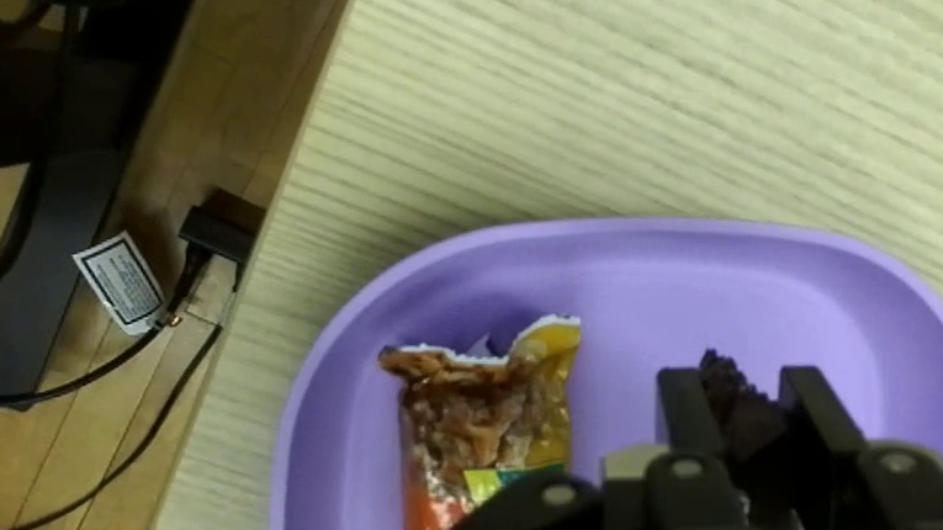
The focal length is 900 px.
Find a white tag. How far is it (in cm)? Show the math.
Location: (112, 265)
Endpoints: (98, 243), (152, 327)
Apparent size = √((152 − 98)² + (327 − 243)²) = 100 px
Actual size ≈ 9.2 cm
Distance from the camera = focal length × actual size / apparent size = 900 × 9.2 / 100 = 82.8 cm
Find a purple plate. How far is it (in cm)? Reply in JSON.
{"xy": [787, 296], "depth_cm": 24.8}
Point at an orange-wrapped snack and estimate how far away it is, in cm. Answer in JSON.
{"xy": [486, 413], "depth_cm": 21.6}
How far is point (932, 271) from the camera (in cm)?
25.9
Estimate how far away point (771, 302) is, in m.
0.249
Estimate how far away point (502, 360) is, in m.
0.214
